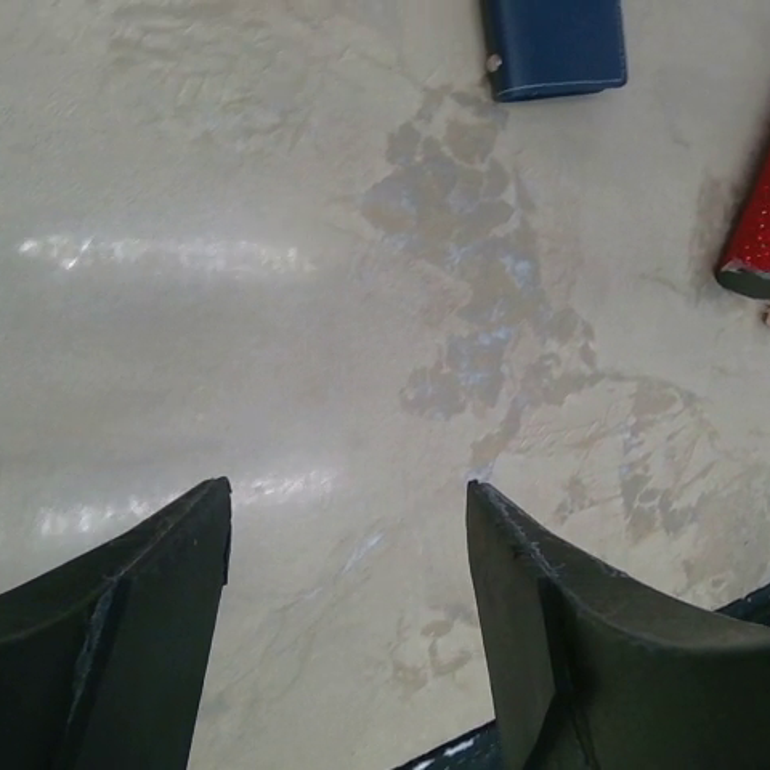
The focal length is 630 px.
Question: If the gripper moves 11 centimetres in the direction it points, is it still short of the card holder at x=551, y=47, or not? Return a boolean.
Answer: true

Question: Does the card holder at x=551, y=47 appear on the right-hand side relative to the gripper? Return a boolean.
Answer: true

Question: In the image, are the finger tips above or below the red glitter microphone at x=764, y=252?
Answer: In the image, the finger tips are below the red glitter microphone at x=764, y=252.

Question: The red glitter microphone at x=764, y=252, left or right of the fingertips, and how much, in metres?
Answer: I'd say 0.233 metres right.

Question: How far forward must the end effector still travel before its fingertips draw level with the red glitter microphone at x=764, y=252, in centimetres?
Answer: 21.8 centimetres.

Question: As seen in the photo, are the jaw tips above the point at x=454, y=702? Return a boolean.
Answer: True.

